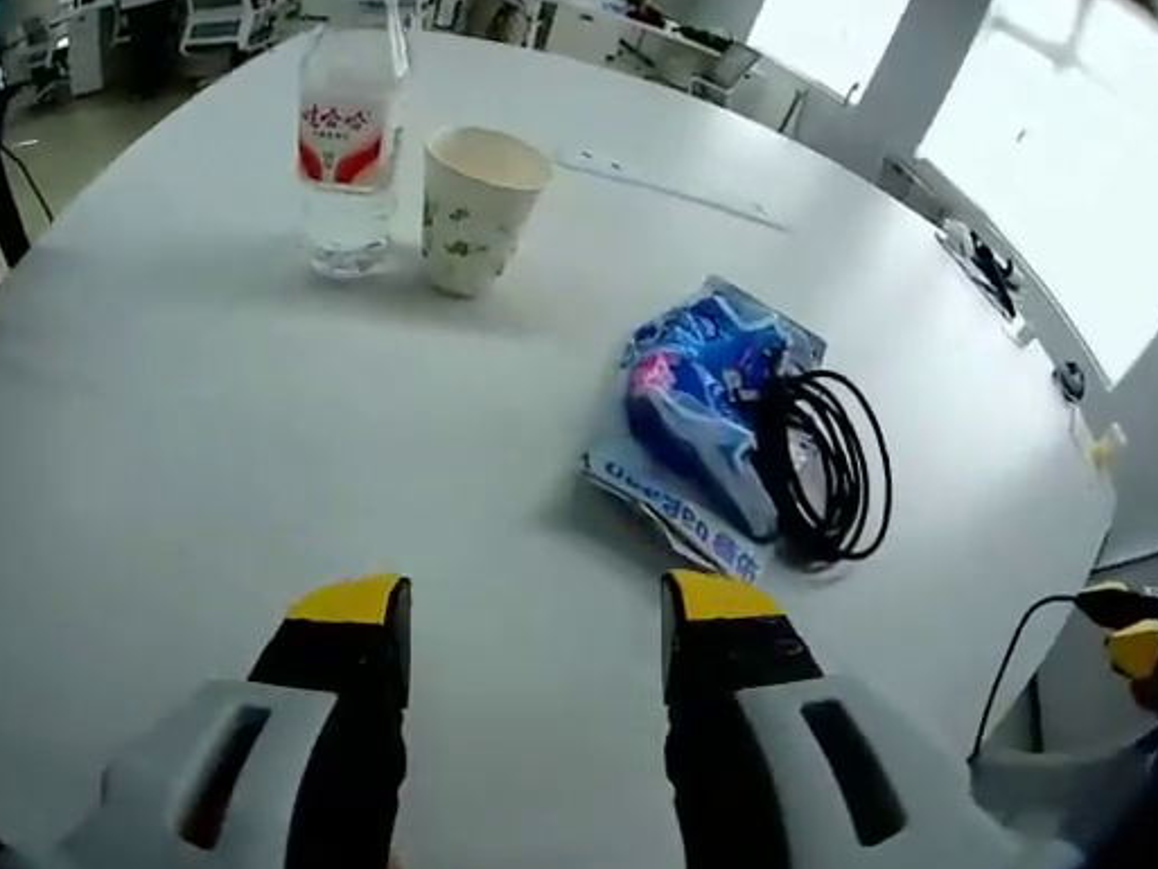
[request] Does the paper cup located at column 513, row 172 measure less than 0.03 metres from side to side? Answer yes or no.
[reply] No.
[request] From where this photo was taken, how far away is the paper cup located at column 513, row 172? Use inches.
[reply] 9.8 inches.
